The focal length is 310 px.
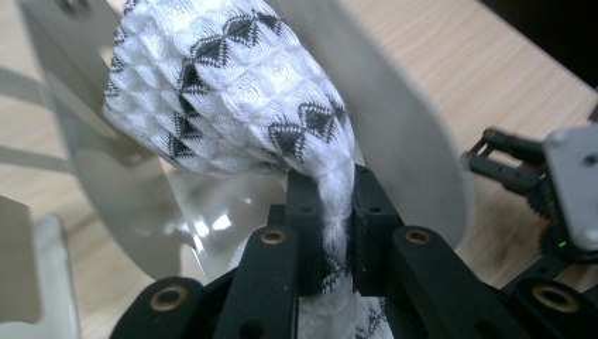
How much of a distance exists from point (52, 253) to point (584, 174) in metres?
0.340

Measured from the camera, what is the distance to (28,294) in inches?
7.66

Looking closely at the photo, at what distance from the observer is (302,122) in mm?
79

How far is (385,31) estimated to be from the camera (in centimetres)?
32.6

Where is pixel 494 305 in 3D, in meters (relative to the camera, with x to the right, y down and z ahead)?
(0.033, 0.023, 0.051)

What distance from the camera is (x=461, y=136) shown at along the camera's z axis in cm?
28.5

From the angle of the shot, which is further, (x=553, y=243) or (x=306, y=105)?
(x=553, y=243)

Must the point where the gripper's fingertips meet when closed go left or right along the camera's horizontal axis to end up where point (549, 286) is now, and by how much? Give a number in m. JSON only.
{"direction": "right", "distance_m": 0.038}

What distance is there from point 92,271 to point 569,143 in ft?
1.032

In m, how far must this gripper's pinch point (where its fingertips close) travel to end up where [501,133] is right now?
0.174

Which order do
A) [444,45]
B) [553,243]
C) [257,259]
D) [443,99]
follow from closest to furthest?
[257,259] → [553,243] → [443,99] → [444,45]

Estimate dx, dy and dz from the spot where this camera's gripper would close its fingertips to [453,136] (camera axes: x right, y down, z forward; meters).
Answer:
(0.134, -0.039, 0.170)

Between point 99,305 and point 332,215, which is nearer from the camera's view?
point 332,215

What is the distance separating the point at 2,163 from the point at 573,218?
38.7cm

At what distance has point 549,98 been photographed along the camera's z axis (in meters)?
0.313

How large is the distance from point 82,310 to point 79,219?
2.46 inches

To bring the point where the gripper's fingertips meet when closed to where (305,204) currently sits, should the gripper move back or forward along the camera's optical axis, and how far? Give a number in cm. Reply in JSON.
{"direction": "back", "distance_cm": 3.6}

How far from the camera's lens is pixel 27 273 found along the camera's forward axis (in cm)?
19.9

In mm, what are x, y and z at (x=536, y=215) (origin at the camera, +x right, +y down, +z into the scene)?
(205, 39, 262)

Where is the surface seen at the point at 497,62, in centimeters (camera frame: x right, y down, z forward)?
(21.2, -11.4, 32.5)

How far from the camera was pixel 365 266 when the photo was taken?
0.252ft

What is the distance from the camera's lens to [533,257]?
247mm

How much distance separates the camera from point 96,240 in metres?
0.218

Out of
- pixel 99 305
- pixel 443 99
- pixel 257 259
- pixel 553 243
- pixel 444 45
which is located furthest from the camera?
pixel 444 45

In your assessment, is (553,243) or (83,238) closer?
(553,243)

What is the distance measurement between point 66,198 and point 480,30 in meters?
0.431
